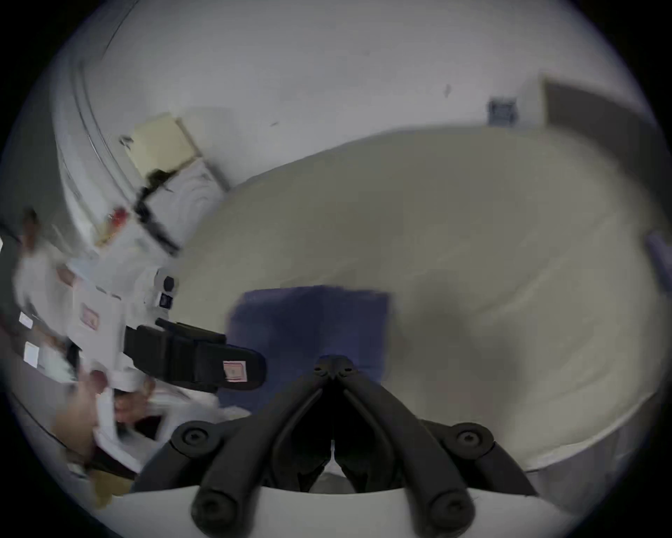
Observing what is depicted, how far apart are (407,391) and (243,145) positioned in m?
1.497

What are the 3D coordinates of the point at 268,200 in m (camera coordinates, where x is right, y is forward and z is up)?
(-0.242, 0.659, 0.245)

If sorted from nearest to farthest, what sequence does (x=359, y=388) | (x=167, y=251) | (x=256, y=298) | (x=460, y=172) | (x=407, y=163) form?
1. (x=359, y=388)
2. (x=256, y=298)
3. (x=460, y=172)
4. (x=407, y=163)
5. (x=167, y=251)

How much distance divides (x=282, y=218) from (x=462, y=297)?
1.440 ft

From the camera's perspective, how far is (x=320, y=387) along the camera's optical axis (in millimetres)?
78

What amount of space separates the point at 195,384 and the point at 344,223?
337mm

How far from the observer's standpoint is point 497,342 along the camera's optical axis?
0.484 feet

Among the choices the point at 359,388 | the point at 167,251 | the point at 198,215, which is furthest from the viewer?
the point at 198,215

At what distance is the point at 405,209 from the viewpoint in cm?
33.4

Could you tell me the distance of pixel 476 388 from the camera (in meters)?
0.132

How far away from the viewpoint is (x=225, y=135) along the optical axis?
40.61 inches

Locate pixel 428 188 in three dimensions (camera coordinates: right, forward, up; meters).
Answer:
(0.186, 0.352, 0.163)

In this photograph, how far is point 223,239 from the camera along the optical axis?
1.928 ft

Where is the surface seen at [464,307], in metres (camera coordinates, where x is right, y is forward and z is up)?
(0.141, 0.187, -0.042)

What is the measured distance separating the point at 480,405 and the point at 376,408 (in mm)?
150

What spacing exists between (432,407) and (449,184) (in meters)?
0.388

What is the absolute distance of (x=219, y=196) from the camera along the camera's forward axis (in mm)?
1217

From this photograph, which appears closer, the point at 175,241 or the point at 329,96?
the point at 329,96

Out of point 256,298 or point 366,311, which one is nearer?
point 366,311

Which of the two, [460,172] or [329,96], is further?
[329,96]

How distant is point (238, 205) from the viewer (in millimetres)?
814

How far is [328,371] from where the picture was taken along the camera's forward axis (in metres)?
0.090

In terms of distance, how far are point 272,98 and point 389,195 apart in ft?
3.445
